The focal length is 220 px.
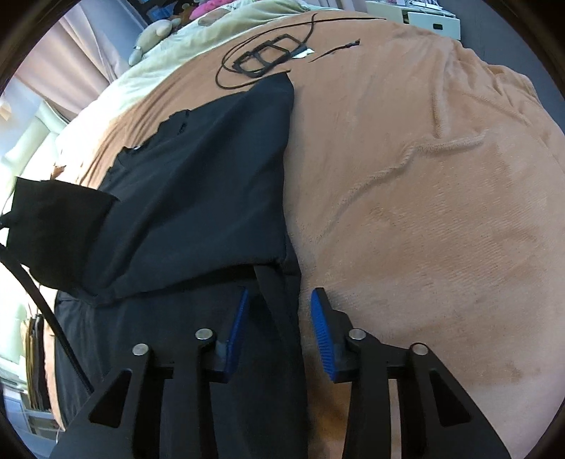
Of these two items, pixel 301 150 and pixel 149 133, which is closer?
pixel 301 150

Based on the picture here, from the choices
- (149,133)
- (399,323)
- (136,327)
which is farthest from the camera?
(149,133)

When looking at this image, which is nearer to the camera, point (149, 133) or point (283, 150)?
point (283, 150)

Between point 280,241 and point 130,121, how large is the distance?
57.6 cm

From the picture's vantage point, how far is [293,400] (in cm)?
11.1

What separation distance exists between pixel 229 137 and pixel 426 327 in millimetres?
228

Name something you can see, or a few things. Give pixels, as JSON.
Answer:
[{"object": "thin black cord", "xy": [222, 63]}]

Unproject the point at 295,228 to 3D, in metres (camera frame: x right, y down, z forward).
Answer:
(0.011, -0.006, 0.166)

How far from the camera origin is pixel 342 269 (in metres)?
0.138

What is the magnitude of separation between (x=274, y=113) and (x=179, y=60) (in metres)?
0.747

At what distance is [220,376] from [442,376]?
0.256 feet

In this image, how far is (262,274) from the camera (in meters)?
0.140

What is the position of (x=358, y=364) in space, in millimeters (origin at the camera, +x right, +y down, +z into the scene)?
(27, 44, 64)

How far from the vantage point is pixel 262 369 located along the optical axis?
124 millimetres

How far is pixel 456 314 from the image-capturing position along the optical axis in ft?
0.312

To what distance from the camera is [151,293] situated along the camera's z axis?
167 millimetres

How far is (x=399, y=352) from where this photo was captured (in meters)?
0.069

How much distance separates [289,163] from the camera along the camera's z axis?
0.613ft
